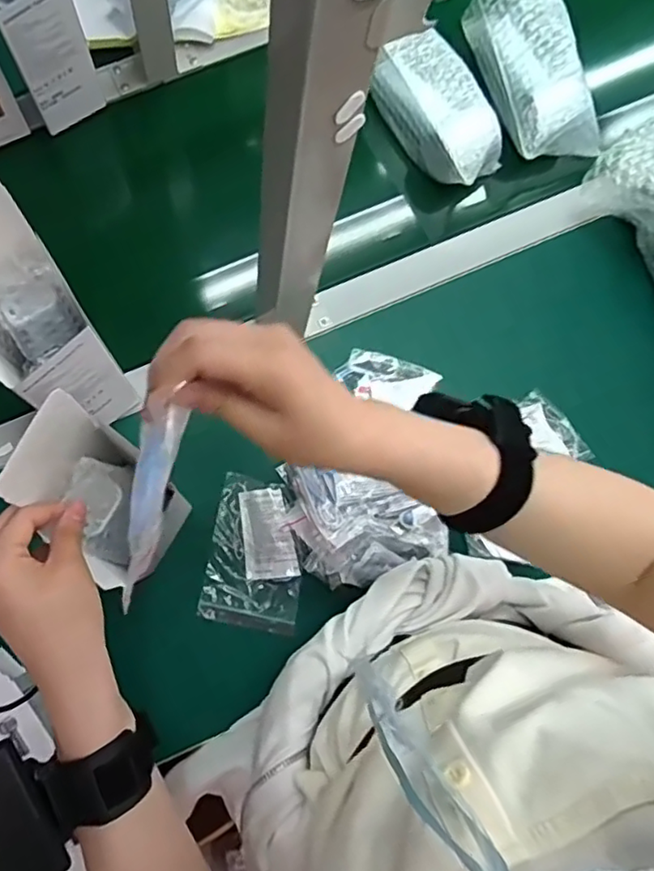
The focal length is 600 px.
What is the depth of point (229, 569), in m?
0.54
